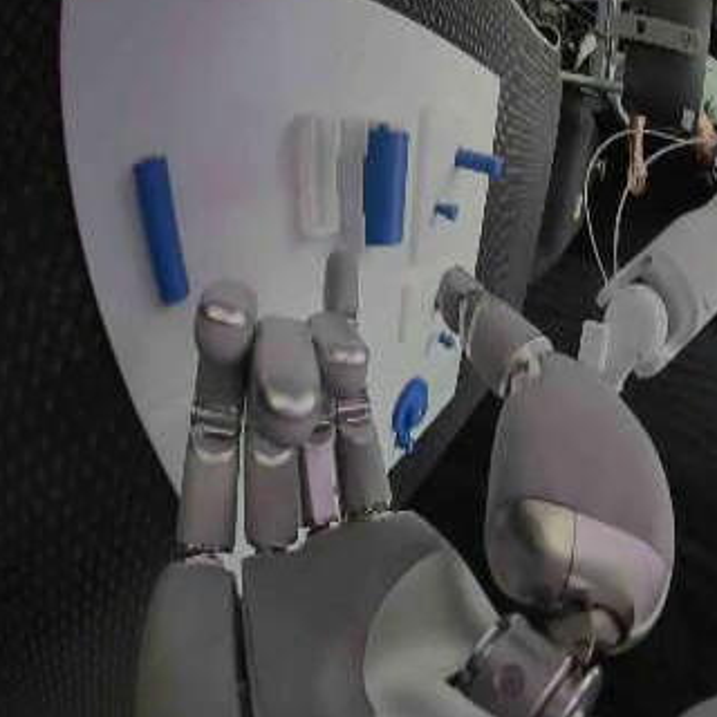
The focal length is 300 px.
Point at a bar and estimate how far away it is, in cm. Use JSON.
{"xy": [155, 225], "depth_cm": 9.2}
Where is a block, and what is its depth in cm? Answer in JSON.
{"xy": [386, 180], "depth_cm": 17.1}
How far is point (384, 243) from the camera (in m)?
0.19
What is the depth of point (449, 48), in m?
0.21
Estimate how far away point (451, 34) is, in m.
0.21
